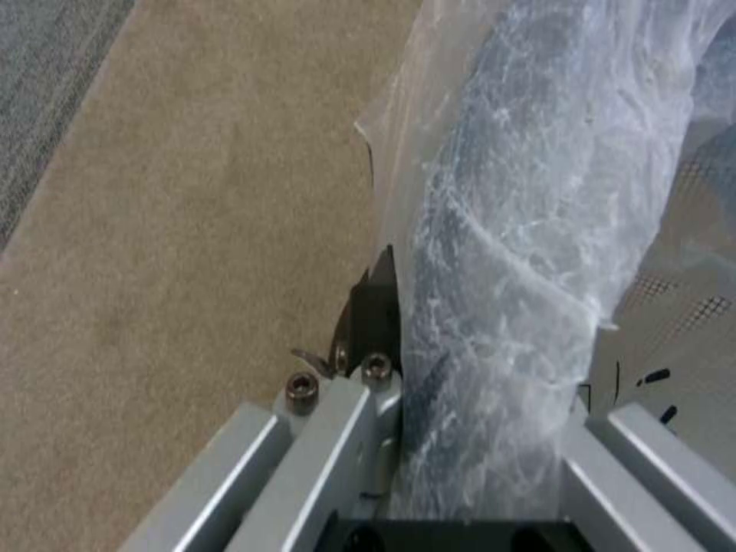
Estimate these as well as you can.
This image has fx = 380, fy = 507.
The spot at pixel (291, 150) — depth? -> Roughly 17.7 inches from the viewpoint.
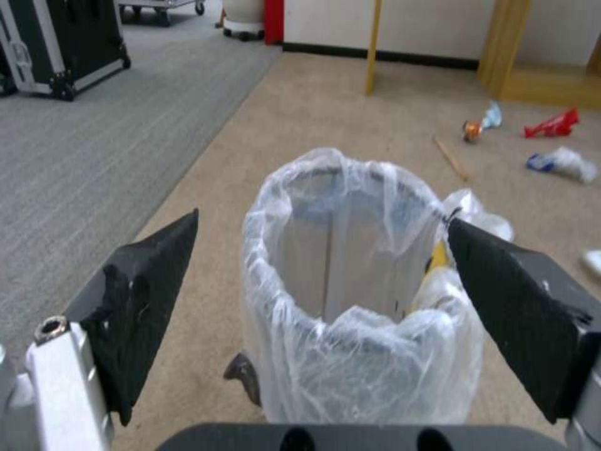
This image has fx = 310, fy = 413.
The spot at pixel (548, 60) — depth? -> Roughly 70.3 inches from the viewpoint.
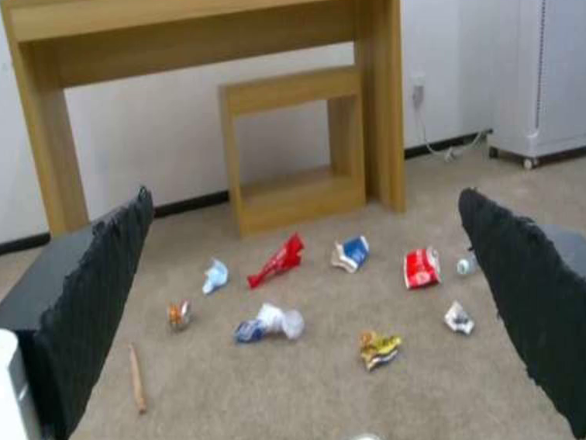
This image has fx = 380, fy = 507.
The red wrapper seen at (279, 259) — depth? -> Roughly 49.4 inches from the viewpoint.
